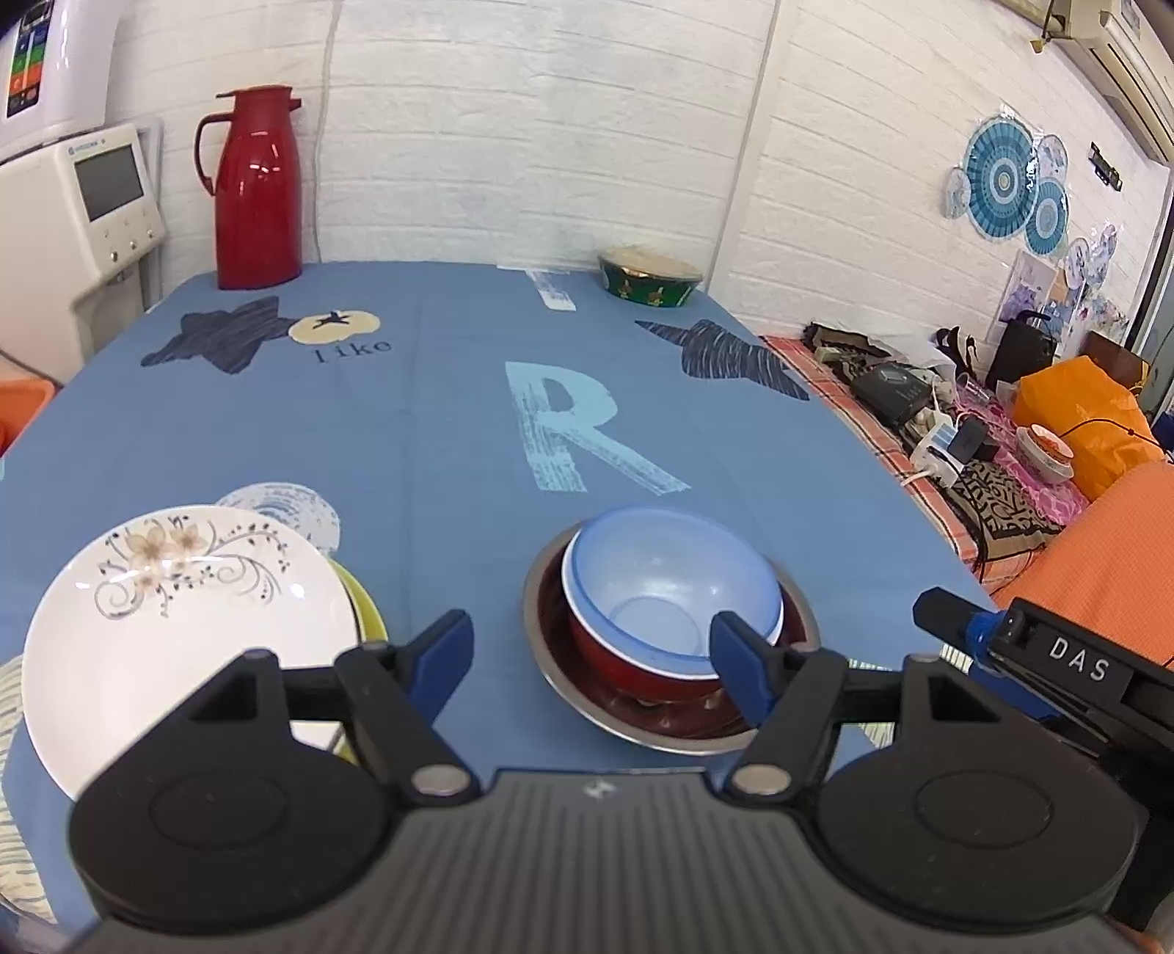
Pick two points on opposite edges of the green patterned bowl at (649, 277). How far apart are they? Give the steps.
Physical size ≈ 14.4 cm
Edge pixels: (598, 262), (691, 293)
Apparent size = √((691 - 598)² + (293 - 262)²) = 98 px
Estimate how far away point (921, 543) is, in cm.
41.7
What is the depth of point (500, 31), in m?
0.579
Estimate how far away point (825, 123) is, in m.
0.756
